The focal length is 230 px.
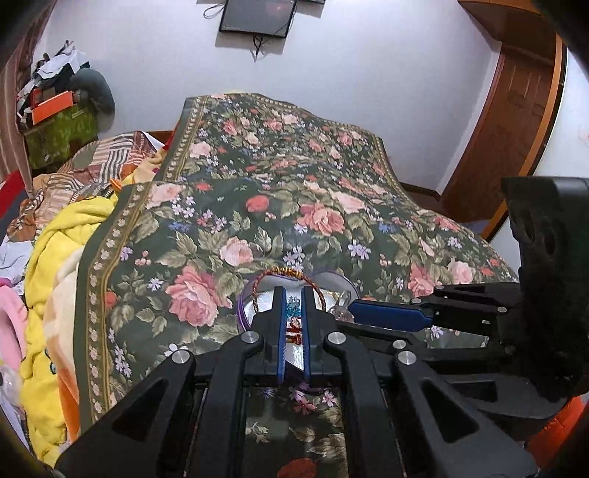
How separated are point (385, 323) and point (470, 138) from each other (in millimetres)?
2373

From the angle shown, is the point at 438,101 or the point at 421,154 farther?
the point at 421,154

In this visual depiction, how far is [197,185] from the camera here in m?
0.282

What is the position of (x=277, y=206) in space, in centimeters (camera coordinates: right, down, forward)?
(-2.2, -3.7, 26.6)

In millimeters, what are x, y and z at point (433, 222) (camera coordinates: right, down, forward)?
(245, -26, 349)

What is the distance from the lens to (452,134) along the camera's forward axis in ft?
5.290

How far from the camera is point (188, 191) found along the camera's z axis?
267mm

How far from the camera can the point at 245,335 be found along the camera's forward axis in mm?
79

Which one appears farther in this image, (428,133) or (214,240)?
(428,133)

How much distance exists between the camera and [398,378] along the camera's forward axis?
0.192 ft

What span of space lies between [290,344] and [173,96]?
1548 mm

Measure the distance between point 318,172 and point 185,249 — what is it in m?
0.306

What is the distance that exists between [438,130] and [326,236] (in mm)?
2071

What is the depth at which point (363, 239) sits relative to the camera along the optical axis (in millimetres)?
259

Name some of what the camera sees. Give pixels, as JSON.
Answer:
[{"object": "red-and-gold thread bracelet", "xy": [291, 274]}, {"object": "wooden door", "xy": [515, 121]}]

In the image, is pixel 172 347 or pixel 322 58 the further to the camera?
pixel 322 58

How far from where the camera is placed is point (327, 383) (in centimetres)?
6.6

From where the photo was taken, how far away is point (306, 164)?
1.514ft
